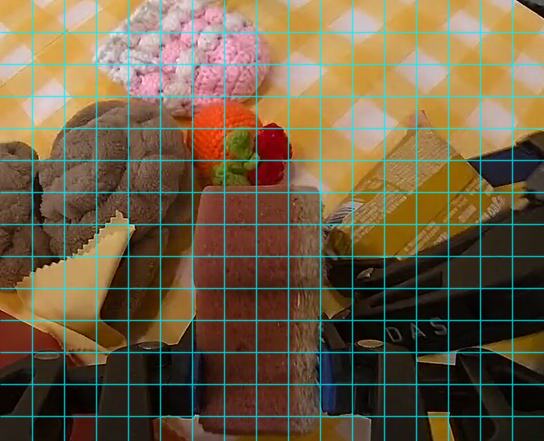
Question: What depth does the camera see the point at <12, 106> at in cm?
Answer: ~27.9 cm.

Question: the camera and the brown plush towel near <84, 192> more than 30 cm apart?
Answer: Nope.

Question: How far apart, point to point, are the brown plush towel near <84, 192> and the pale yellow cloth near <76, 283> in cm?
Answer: ~3.9 cm.

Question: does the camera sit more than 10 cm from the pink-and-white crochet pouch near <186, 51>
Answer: Yep.

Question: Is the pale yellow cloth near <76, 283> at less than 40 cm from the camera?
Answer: Yep.

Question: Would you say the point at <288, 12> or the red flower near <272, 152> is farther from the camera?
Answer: The point at <288, 12>.

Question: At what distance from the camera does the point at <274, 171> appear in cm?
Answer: ~24.0 cm.

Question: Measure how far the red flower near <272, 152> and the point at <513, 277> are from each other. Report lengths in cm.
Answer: ~14.8 cm.

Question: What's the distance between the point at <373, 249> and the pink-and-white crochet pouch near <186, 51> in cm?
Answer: ~14.6 cm.

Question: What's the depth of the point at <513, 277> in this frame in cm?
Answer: ~11.0 cm.

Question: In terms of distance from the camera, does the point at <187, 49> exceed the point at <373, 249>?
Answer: Yep.

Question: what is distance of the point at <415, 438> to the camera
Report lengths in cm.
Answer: ~6.6 cm.

